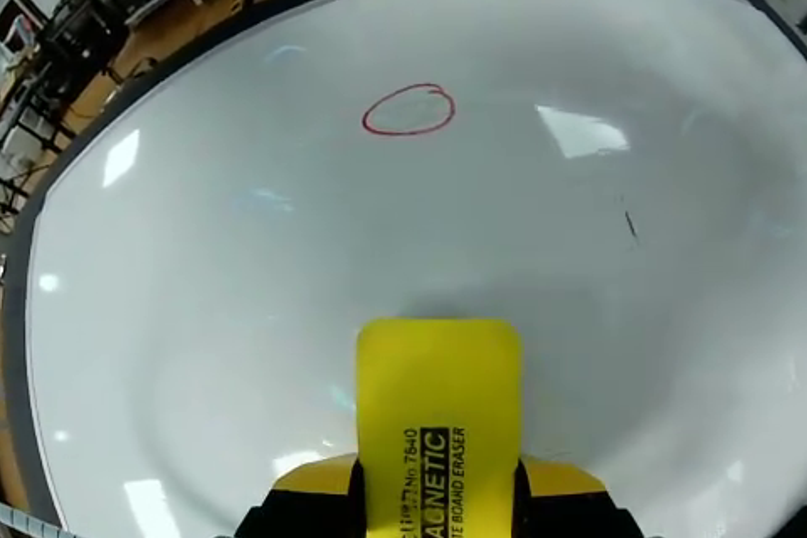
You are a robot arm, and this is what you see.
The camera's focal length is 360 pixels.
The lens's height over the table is 12.9 centimetres.
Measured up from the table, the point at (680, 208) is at 0.0 centimetres.
